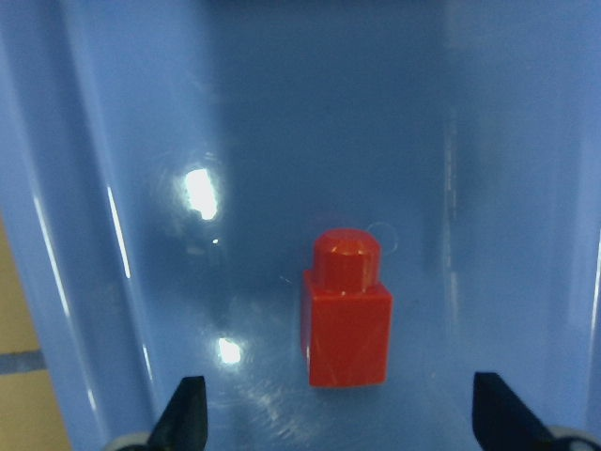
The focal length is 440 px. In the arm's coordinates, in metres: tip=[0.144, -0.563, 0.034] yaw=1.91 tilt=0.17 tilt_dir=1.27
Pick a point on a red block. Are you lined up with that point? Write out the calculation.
Red block: pixel (347, 304)
Going straight down, the gripper lands at: (332, 372)
Gap right in the picture: about 0.006 m
Gap up in the picture: about 0.026 m
Picture right, in the arm's axes = (cos(yaw), sin(yaw)) = (cos(1.91), sin(1.91)) = (-0.333, 0.943)
Picture up, in the arm's axes = (-sin(yaw), cos(yaw)) = (-0.943, -0.333)
Move = gap right * picture right + gap up * picture up = 0.006 * (-0.333, 0.943) + 0.026 * (-0.943, -0.333) = (-0.027, -0.003) m
Target = tip + move = (0.144, -0.563) + (-0.027, -0.003) = (0.117, -0.566) m
Length of the move = sqrt((-0.027)^2 + (-0.003)^2) = 0.027 m
Lined up (within 0.02 m)? 0.027 >= 0.02, so no
